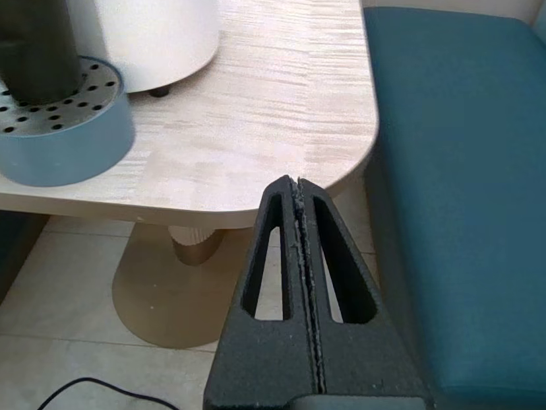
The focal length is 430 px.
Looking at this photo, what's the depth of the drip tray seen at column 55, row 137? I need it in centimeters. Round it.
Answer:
30
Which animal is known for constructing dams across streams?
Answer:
The beaver is known for constructing dams across streams.
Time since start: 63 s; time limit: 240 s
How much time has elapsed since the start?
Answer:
63 s
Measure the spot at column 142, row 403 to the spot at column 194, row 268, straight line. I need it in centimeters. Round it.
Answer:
36
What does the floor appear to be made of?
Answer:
The floor appears to be made of light-coloured tiles.
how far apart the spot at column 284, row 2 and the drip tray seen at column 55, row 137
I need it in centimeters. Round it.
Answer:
41
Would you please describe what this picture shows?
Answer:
The picture shows a black two-fingered gripper in front of a light wood-grain table holding a white rounded object and a blue-grey perforated stand, with a teal bench seat to the right.
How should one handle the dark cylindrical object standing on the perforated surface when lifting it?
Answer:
Grip its sides and keep it upright.
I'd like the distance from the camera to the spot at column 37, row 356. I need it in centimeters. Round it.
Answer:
96
